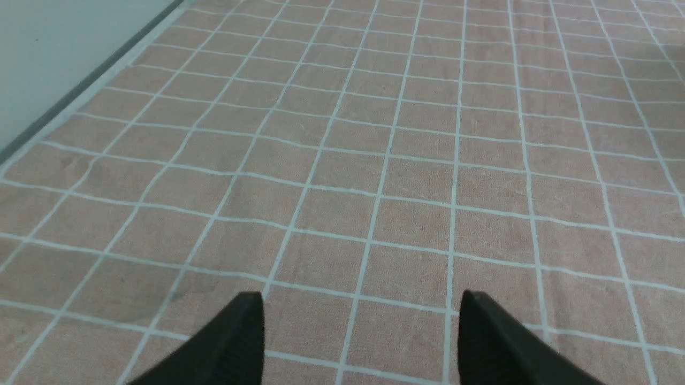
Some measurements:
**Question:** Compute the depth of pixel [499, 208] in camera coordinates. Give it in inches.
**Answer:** 11.9

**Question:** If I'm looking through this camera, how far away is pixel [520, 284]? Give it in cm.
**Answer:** 26.1

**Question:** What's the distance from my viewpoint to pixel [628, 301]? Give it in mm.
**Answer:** 255

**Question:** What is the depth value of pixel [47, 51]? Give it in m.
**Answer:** 0.375

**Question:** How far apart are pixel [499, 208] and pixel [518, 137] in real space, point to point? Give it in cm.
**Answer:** 8.2

